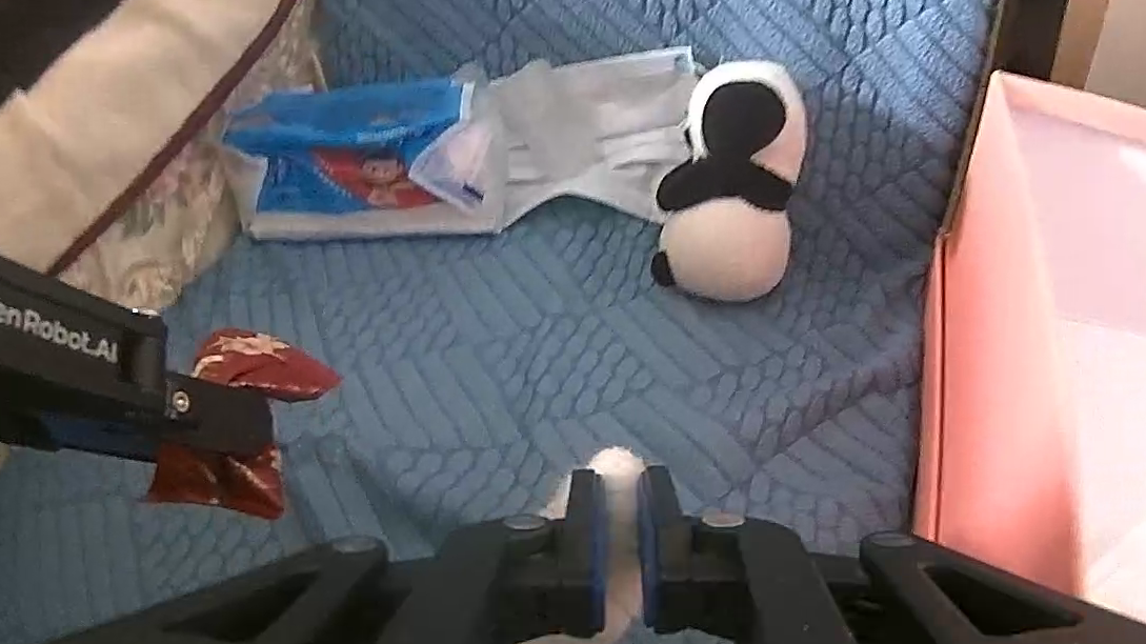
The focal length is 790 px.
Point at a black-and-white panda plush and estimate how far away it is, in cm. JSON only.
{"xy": [724, 245], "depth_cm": 33.2}
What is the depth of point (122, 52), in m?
0.30
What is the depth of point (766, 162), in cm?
31.8
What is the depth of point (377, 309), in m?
0.36
